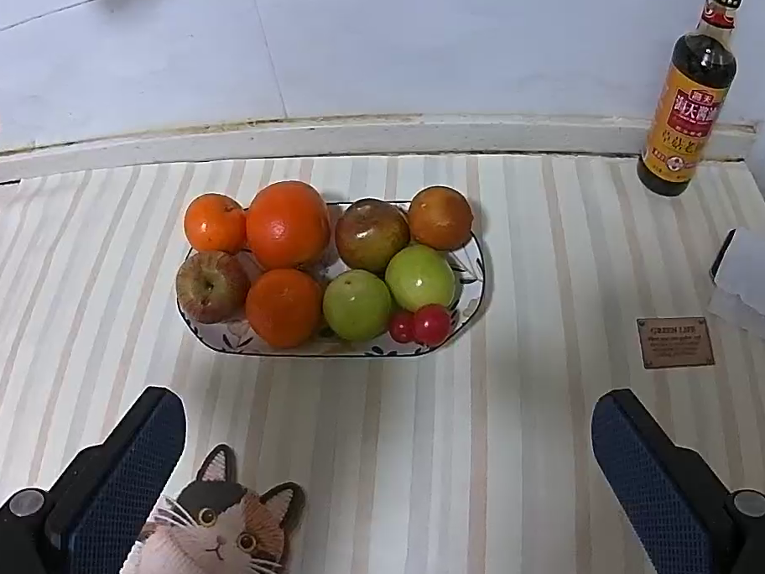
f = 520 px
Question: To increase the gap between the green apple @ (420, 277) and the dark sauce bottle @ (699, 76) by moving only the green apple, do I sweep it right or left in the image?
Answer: left

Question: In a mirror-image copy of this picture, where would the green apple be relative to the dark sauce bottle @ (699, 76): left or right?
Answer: right

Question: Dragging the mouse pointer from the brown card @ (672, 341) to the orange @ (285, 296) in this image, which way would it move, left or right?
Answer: left

